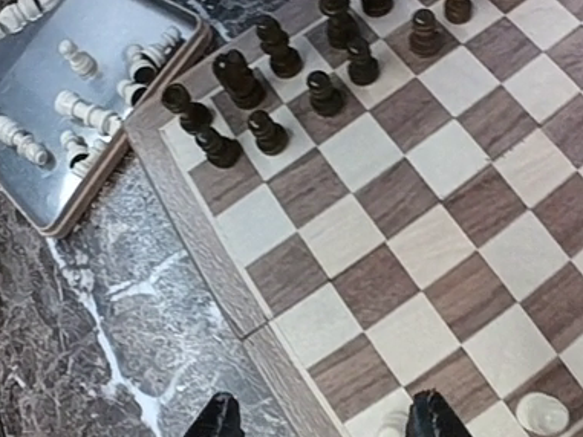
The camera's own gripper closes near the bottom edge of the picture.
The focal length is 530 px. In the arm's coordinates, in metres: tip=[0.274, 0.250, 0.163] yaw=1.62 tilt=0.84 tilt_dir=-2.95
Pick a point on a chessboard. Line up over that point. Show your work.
Chessboard: at (557, 210)
Where the gripper would land: (374, 380)
Offset right in the image ≈ 0.087 m
Offset up in the image ≈ 0.070 m
Image right, in the arm's axes = (cos(yaw), sin(yaw)) = (cos(1.62), sin(1.62)) = (-0.049, 0.999)
Image up, in the arm's axes = (-sin(yaw), cos(yaw)) = (-0.999, -0.049)
Move = offset right × image right + offset up × image up = 0.087 × (-0.049, 0.999) + 0.070 × (-0.999, -0.049) = (-0.074, 0.083) m
Target = tip + move = (0.274, 0.250) + (-0.074, 0.083) = (0.200, 0.333) m
Distance to move = √((-0.074)² + 0.083²) = 0.111 m
Already lined up (within 0.02 m)? 0.111 ≥ 0.02, so no
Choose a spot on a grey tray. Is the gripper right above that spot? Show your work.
Grey tray: at (104, 12)
Where the gripper would land: (374, 380)
Offset right in the image ≈ -0.185 m
Offset up in the image ≈ 0.238 m
Image right, in the arm's axes = (cos(yaw), sin(yaw)) = (cos(1.62), sin(1.62)) = (-0.049, 0.999)
Image up, in the arm's axes = (-sin(yaw), cos(yaw)) = (-0.999, -0.049)
Move = offset right × image right + offset up × image up = -0.185 × (-0.049, 0.999) + 0.238 × (-0.999, -0.049) = (-0.229, -0.196) m
Target = tip + move = (0.274, 0.250) + (-0.229, -0.196) = (0.045, 0.054) m
Distance to move = √((-0.229)² + (-0.196)²) = 0.301 m
Lined up (within 0.02 m)? 0.301 ≥ 0.02, so no
